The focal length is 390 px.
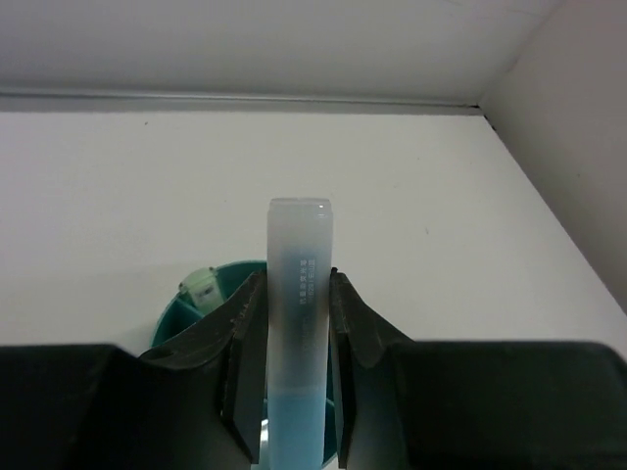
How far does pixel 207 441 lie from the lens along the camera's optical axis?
65mm

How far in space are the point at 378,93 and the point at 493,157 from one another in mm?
228

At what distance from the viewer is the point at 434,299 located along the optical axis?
0.45m

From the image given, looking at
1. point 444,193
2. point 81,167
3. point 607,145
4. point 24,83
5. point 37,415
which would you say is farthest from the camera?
point 607,145

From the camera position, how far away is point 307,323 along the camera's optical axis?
0.474 ft

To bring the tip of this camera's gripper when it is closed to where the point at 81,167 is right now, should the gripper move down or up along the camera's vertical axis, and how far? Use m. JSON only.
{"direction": "up", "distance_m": 0.088}

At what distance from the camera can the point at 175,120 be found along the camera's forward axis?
0.47 metres

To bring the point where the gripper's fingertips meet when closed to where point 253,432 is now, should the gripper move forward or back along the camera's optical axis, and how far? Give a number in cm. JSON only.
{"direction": "back", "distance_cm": 4.8}

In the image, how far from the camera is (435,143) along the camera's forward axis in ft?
2.04

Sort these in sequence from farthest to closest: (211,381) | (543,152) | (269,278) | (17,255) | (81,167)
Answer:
(543,152) > (81,167) > (17,255) > (269,278) > (211,381)

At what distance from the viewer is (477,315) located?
0.46 metres

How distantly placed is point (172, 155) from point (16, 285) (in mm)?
200

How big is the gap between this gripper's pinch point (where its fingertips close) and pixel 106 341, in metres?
0.24

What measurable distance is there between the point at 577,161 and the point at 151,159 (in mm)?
672

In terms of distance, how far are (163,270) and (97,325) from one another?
0.234ft

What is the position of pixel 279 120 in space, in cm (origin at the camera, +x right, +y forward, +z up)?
(-5.2, 52.8, 15.7)

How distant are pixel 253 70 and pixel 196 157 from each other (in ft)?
0.60

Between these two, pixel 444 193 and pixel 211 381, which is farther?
pixel 444 193

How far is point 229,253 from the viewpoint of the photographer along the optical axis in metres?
0.40

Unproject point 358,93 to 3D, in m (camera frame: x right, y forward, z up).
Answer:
(0.070, 0.656, 0.243)

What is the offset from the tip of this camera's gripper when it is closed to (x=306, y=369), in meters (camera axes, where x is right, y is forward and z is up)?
(0.002, 0.000, -0.034)

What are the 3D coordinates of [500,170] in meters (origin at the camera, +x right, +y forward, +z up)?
(0.309, 0.645, 0.109)

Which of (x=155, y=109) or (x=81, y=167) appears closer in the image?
(x=81, y=167)

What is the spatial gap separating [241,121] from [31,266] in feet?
0.95

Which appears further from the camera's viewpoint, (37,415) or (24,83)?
(24,83)

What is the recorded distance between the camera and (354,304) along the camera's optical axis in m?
0.11

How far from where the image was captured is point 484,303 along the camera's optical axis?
1.558 feet
